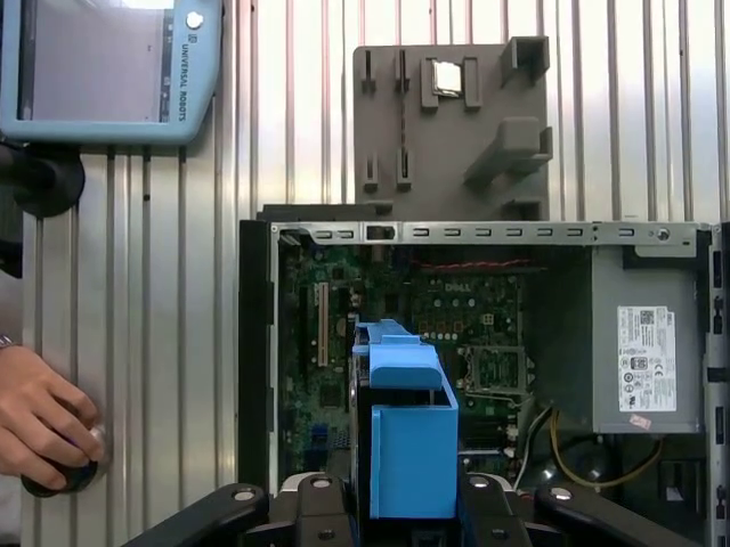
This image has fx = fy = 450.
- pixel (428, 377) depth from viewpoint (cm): 11.3
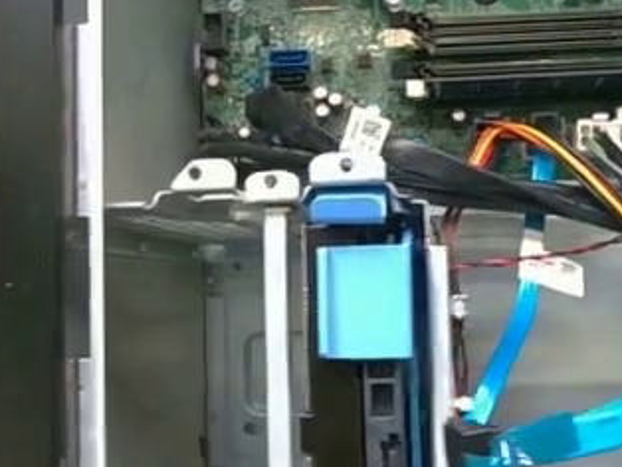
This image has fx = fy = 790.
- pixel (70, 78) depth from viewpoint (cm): 18.3
